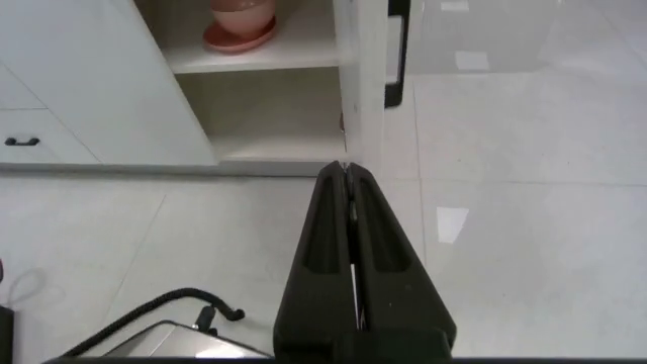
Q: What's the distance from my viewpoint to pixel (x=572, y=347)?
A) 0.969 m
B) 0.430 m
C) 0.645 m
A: C) 0.645 m
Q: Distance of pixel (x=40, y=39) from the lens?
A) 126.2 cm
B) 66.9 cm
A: B) 66.9 cm
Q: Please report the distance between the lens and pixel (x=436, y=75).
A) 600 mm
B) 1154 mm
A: B) 1154 mm
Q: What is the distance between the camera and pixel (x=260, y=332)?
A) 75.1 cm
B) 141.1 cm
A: A) 75.1 cm
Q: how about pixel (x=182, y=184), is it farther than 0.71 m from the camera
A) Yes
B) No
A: A) Yes
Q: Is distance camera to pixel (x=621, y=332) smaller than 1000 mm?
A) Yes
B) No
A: A) Yes
